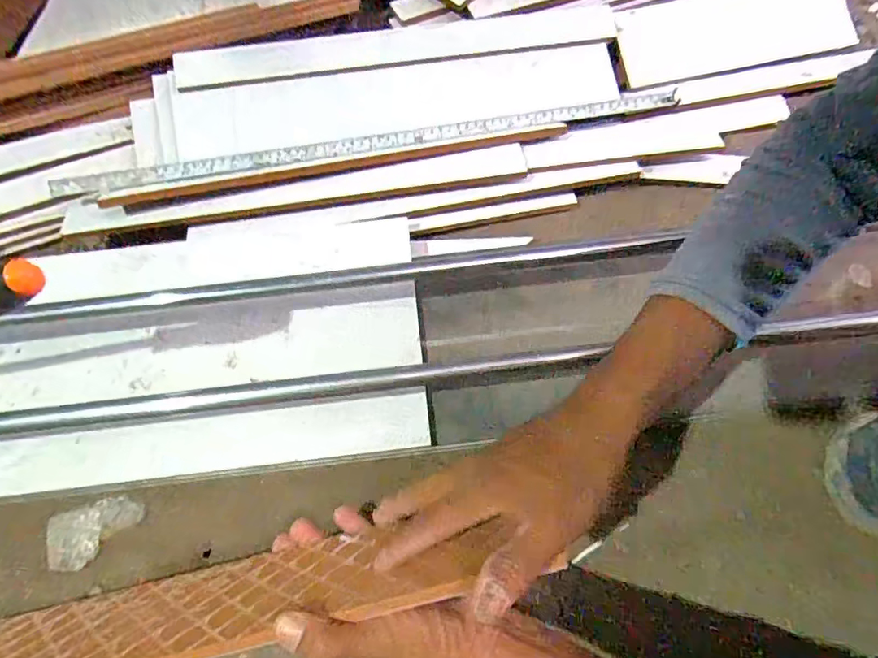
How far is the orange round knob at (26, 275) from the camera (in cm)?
31.3
